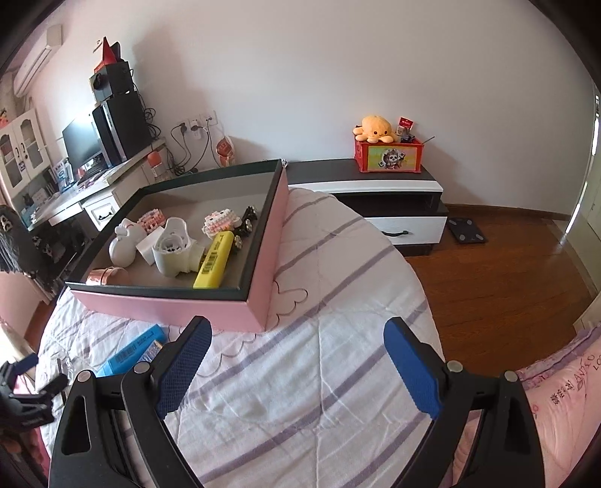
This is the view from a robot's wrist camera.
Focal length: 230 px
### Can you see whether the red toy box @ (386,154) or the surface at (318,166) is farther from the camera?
It would be the surface at (318,166).

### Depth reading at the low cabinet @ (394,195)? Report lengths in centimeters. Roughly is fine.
102 cm, roughly.

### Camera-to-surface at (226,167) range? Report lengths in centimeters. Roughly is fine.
Depth: 33 cm.

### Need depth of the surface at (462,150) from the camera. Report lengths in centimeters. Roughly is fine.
Depth: 107 cm.

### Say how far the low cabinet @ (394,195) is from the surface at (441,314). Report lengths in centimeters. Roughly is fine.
About 61 cm, straight-line.

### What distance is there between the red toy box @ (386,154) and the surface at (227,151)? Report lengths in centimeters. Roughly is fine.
~83 cm

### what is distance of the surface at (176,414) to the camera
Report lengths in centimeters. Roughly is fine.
14 cm or so.

